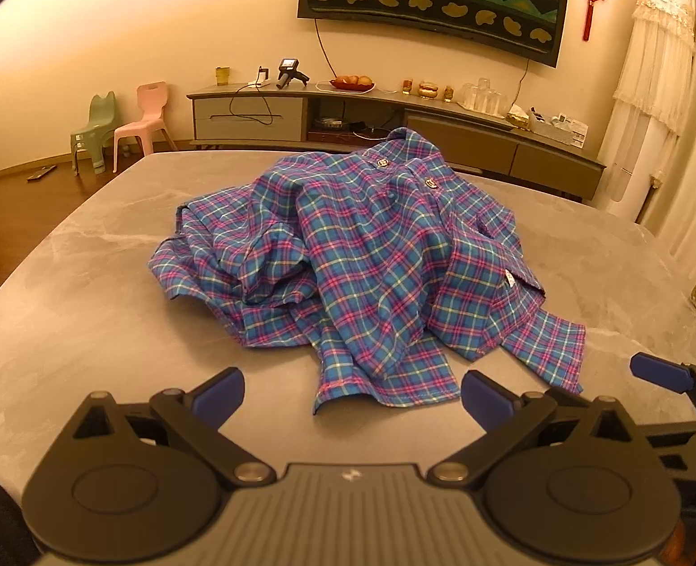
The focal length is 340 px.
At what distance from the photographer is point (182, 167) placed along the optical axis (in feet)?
1.938

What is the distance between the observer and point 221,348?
0.904 feet

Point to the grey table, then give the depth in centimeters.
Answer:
(80, 305), 29.0 centimeters

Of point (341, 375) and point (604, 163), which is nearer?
point (341, 375)

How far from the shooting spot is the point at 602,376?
0.284m

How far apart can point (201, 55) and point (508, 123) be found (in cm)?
196.0

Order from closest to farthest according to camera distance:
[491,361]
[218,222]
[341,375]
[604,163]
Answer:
[341,375] < [491,361] < [218,222] < [604,163]

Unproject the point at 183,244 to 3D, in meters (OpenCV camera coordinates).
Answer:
(-0.190, -0.046, 0.358)

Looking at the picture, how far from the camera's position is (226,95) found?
1.573 m

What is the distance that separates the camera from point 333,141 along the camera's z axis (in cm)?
174.5

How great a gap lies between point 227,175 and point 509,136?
1.559 metres

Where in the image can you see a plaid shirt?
(372, 268)

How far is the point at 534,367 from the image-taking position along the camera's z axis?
282mm

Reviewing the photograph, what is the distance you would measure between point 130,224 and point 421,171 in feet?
1.338

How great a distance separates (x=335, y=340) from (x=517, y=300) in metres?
0.202

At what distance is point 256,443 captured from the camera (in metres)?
0.215

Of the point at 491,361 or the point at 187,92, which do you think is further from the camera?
the point at 187,92

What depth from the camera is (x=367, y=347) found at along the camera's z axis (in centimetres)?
25.1

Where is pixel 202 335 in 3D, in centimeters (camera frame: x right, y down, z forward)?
(-13.2, 4.7, 28.3)
